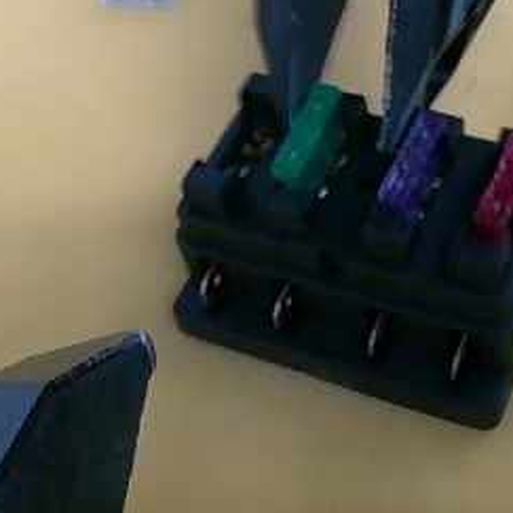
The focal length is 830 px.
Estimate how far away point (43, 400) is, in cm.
7.3
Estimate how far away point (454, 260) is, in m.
0.132
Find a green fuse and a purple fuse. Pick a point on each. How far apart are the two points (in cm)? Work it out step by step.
Green fuse: at (309, 148), depth ≈ 13.9 cm
Purple fuse: at (408, 184), depth ≈ 13.6 cm
Gap in the image plane ≈ 1.8 cm
Depth gap = 13.9 - 13.6 = 0.3 cm
Straight-line distance = √(gap in the image plane² + depth gap²) = √(1.8² + 0.3²) = 1.8 cm
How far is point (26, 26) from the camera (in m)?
0.201
